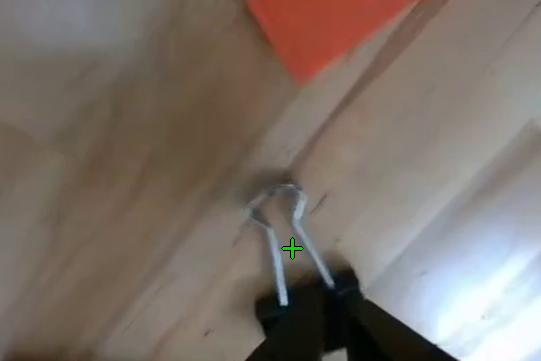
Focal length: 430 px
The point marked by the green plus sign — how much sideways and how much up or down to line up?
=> Left: 1.2 cm, up: 1.2 cm.
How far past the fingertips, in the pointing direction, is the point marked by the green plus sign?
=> 1.2 cm.
